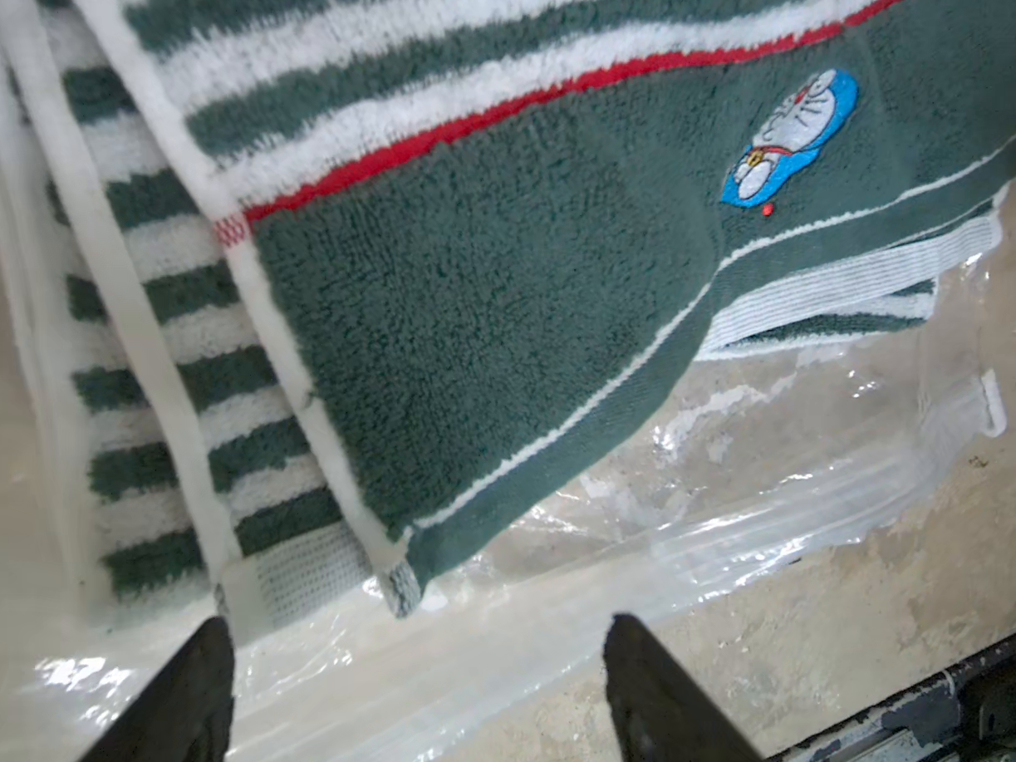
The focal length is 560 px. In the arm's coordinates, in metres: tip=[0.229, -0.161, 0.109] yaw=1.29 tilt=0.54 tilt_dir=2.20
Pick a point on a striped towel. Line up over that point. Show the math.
Striped towel: pixel (430, 136)
Where the gripper would land: (387, 578)
Error right in the picture ≈ 0.006 m
Error up in the picture ≈ 0.085 m
Picture right, in the arm's axes = (cos(yaw), sin(yaw)) = (cos(1.29), sin(1.29)) = (0.277, 0.961)
Picture up, in the arm's axes = (-sin(yaw), cos(yaw)) = (-0.961, 0.277)
Move = error right × picture right + error up × picture up = 0.006 × (0.277, 0.961) + 0.085 × (-0.961, 0.277) = (-0.080, 0.029) m
Target = tip + move = (0.229, -0.161) + (-0.080, 0.029) = (0.149, -0.132) m
Distance to move = √((-0.080)² + 0.029²) = 0.085 m
Lined up to begin with (within 0.02 m)? 0.085 ≥ 0.02, so no
